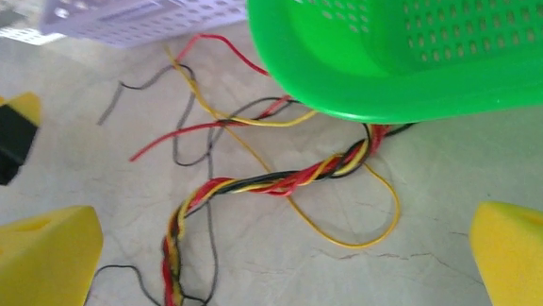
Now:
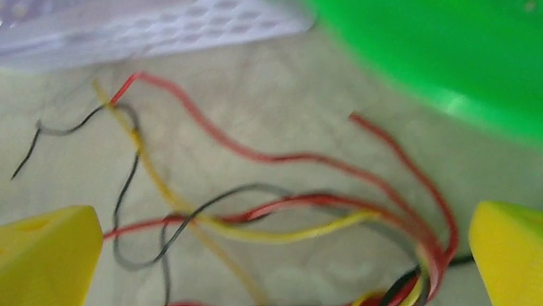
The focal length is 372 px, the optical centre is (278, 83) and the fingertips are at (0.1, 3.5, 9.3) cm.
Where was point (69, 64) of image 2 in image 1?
[144, 40]
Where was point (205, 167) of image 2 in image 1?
[239, 99]
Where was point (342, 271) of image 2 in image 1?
[324, 148]
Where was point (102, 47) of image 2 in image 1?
[171, 18]
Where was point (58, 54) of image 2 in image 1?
[144, 25]
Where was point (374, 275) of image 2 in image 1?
[342, 146]
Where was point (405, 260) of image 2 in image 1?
[360, 135]
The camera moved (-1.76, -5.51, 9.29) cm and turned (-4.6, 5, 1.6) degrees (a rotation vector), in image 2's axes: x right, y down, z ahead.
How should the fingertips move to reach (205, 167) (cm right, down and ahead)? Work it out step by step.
Match in image 1: (239, 99)
Lens distortion: small
With the camera's turn undone = (239, 99) rotated by (4.6, -5, -1.6) degrees = (206, 71)
Shift in y = 71 - 167 = -96 px
Pixels from centre = 71 - 83 = -12 px
Depth = (focal length · move down - pixels from centre · move ahead) / shift = (372 · (-5.51) - (-12) · 9.29) / (-96) = (-2049.72 - (-111.48)) / (-96) = -1938.24 / (-96) = 20.2 cm
Right of the camera = (x - centre x) · depth / focal length = (205 - 278) · 20.2 / 372 = -4.0 cm
Down from the camera = (y - centre y) · depth / focal length = (167 - 83) · 20.2 / 372 = 4.6 cm
From the fingertips = (right, down, depth) - fingertips = (-4.0, 4.6, 20.2) - (0.1, 3.5, 9.3) = (-4.1, 1.1, 10.9) cm
Would the fingertips close on that exact spot? no
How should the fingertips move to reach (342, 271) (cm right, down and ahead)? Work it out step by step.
Match in image 1: (324, 148)
Lens distortion: small
With the camera's turn undone = (324, 148) rotated by (4.6, -5, -1.6) degrees = (292, 116)
Shift in y = 116 - 271 = -155 px
Pixels from centre = 116 - 83 = 33 px
Depth = (focal length · move down - pixels from centre · move ahead) / shift = (372 · (-5.51) - 33 · 9.29) / (-155) = (-2049.72 - 306.57) / (-155) = -2356.29 / (-155) = 15.2 cm
Right of the camera = (x - centre x) · depth / focal length = (342 - 278) · 15.2 / 372 = 2.6 cm
Down from the camera = (y - centre y) · depth / focal length = (271 - 83) · 15.2 / 372 = 7.7 cm
From the fingertips = (right, down, depth) - fingertips = (2.6, 7.7, 15.2) - (0.1, 3.5, 9.3) = (2.5, 4.2, 5.9) cm
Would the fingertips close on that exact spot? no
